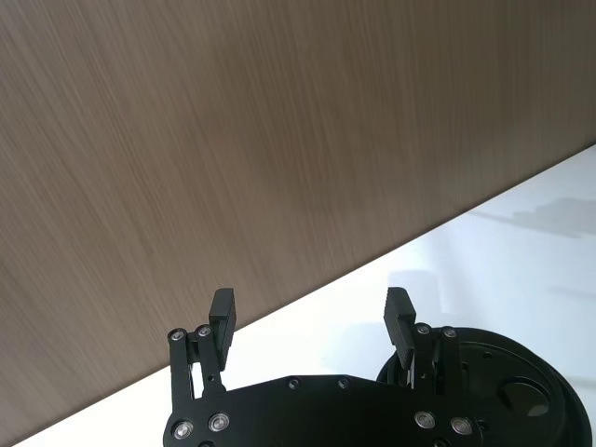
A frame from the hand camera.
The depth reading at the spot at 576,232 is 41.5 centimetres.
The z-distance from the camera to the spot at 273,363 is 36.0 centimetres.
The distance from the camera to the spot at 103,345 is 35.5 centimetres.
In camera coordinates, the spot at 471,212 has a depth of 50.9 centimetres.
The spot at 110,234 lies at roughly 32.8 centimetres from the camera.
